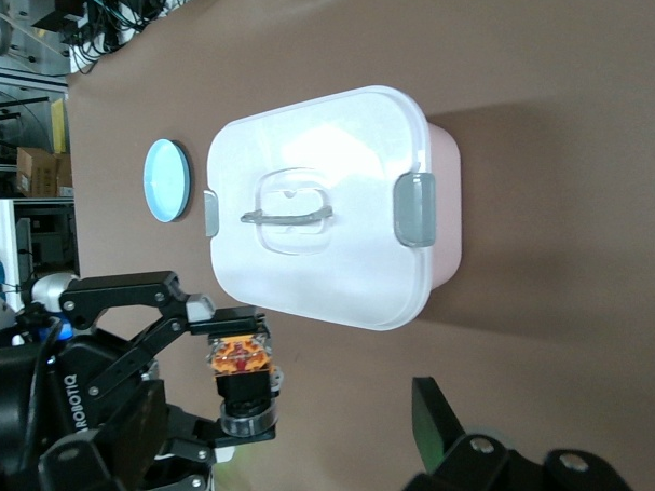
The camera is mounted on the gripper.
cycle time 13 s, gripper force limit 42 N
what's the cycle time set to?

13 s

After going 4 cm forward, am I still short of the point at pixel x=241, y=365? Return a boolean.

True

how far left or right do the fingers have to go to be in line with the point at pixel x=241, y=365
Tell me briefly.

Best guess: 3.2 cm to the left.

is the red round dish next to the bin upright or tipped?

The round dish next to the bin is light blue, not red.

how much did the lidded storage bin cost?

Can't tell the bin's price from the photo.

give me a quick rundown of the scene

A lidded plastic bin with grey latches sits on a brown surface, with a small round blue item beside it. A black Robotiq gripper comes in from the lower left and another black finger-like part is at the lower right. Cables, cardboard boxes and other gear are at the left edge.

